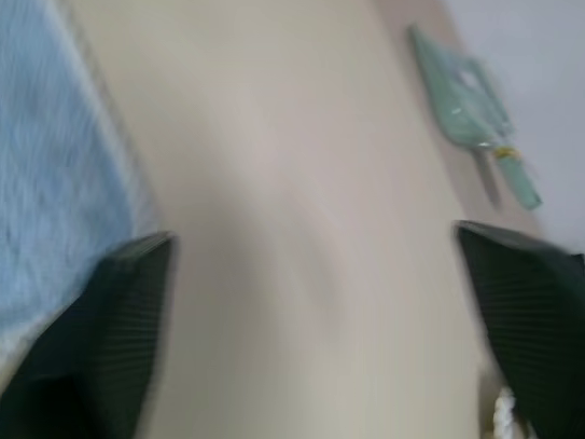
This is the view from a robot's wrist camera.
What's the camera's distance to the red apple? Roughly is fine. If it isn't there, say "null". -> null
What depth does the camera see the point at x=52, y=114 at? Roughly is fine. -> 6 inches
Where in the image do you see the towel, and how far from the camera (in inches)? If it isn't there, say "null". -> x=9, y=176, 5 inches
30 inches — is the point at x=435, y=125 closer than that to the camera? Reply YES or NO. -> YES
